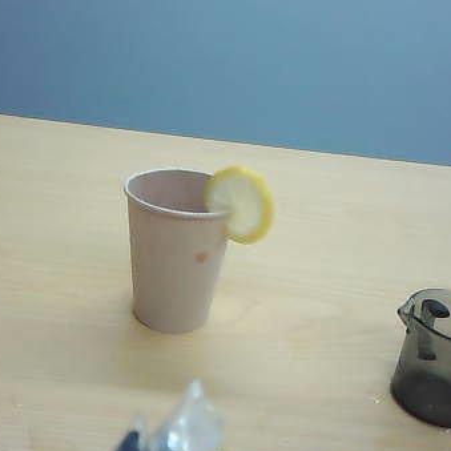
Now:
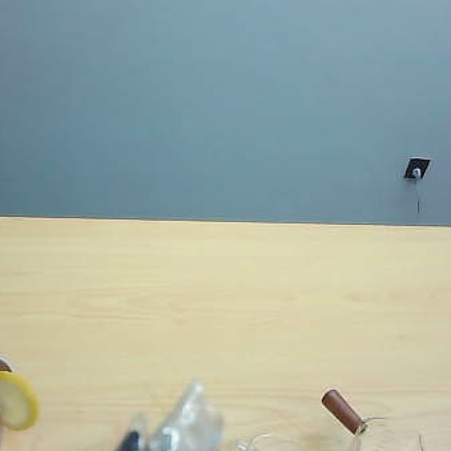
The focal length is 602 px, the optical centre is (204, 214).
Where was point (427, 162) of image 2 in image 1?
out of view
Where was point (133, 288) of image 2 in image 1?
[351, 203]
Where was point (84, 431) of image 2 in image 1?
[305, 305]
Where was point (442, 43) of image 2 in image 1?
out of view
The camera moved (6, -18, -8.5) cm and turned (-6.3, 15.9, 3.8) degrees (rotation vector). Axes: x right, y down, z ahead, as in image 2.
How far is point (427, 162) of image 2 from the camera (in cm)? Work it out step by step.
Same point in image 1: out of view, so can't triangulate
Depth by eye ≈ 239.3 cm
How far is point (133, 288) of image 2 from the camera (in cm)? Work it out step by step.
Same point in image 1: (351, 203)
Lens distortion: small
Corrected for the turn = (351, 203) rotated by (6.3, -15.9, -3.8) degrees = (178, 133)
Disparity in y = 133 - 288 = -155 px
Pixels from centre = 133 - 214 = -81 px
Depth = (focal length * move down - pixels from centre * move ahead) / disparity = (602 * (-18) - (-81) * (-8.5)) / (-155) = (-10836 - 688.5) / (-155) = -11524.5 / (-155) = 74.4 cm
